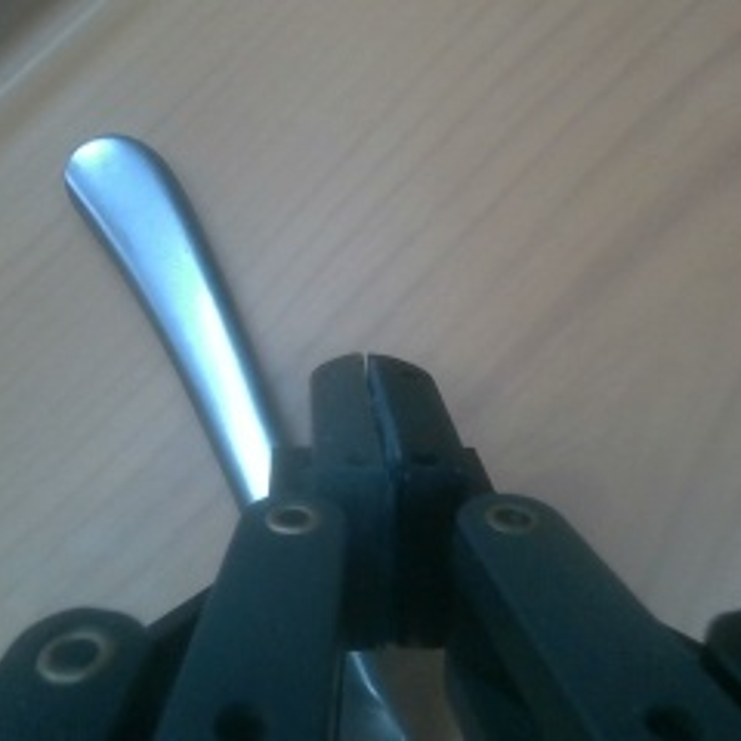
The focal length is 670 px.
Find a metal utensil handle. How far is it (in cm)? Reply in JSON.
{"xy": [155, 245], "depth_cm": 12.2}
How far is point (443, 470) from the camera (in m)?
0.08
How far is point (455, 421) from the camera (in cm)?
11.5
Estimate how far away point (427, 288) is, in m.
0.12
